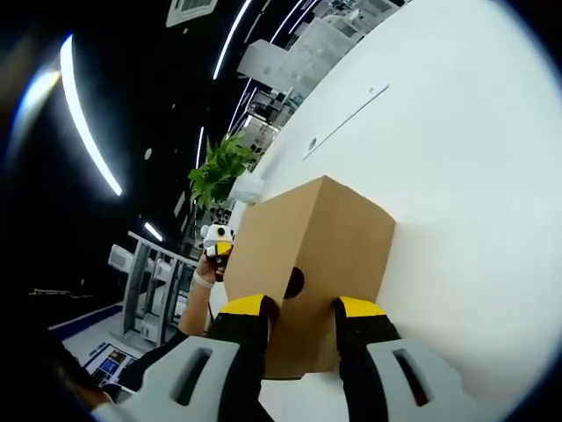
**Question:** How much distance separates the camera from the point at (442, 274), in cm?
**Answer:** 11.5 centimetres

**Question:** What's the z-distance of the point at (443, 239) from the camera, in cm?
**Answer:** 12.6 centimetres

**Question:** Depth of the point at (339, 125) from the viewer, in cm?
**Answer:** 40.3 centimetres

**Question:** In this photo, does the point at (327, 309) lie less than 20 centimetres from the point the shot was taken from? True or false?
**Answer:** true

